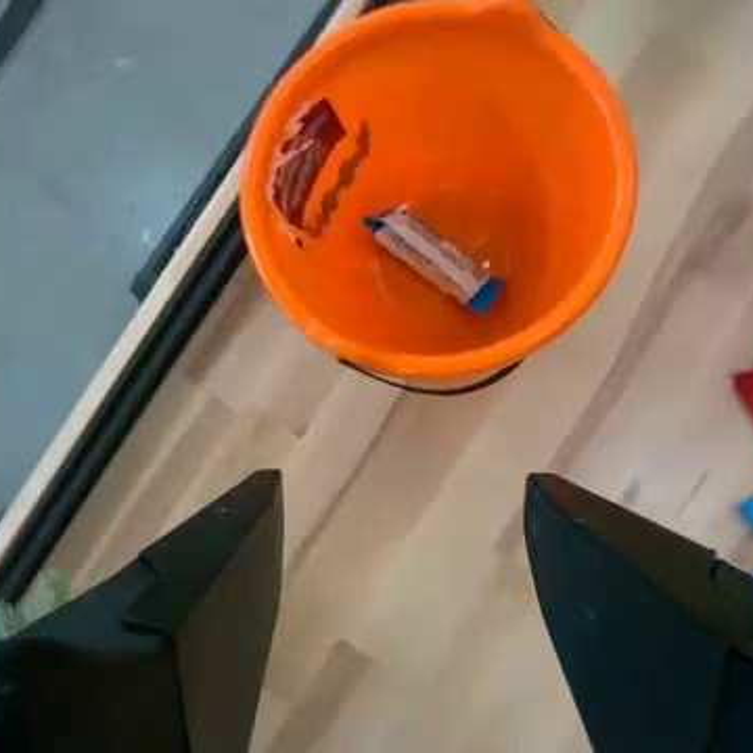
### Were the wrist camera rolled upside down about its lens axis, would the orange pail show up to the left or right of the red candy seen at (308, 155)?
Left.

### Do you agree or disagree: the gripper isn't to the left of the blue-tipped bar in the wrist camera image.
Disagree.

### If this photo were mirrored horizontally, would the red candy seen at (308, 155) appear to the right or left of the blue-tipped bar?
Right.

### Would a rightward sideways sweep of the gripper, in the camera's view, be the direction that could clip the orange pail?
Yes.

